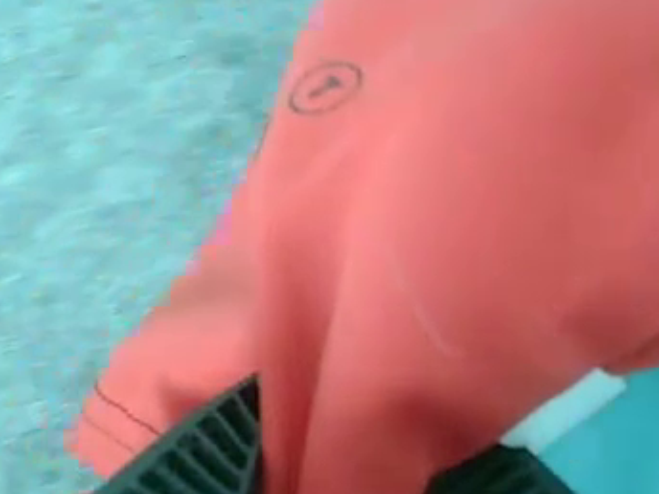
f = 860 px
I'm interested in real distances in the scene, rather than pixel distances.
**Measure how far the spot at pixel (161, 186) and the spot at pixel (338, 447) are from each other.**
16.8 centimeters

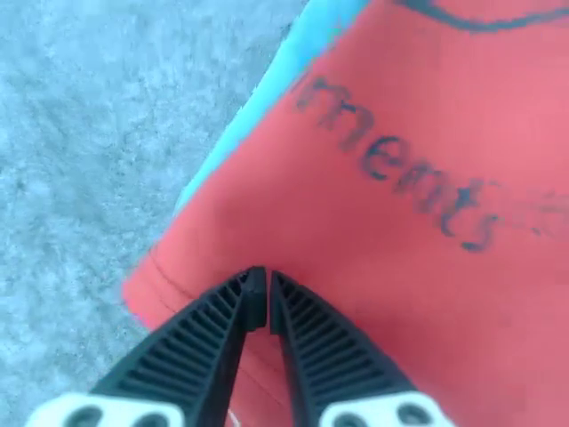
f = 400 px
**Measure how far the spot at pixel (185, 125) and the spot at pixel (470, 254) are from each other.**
13.1 centimeters

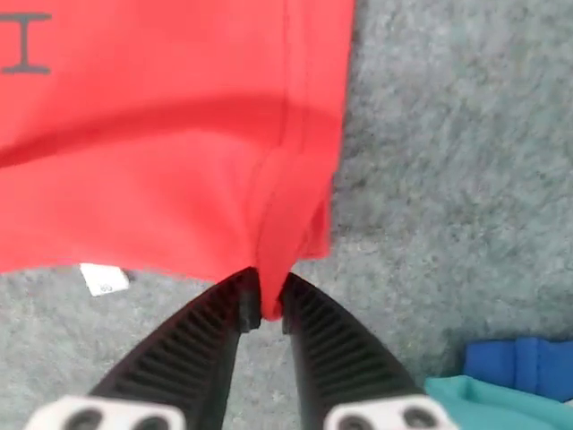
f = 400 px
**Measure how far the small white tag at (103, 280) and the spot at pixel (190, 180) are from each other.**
5.9 centimeters

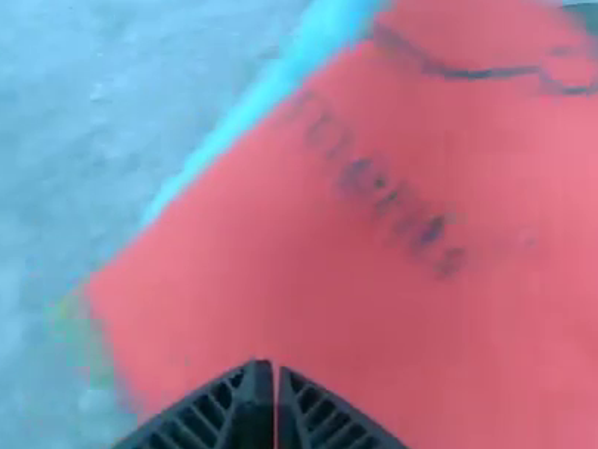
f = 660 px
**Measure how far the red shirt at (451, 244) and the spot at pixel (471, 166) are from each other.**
3.0 centimeters

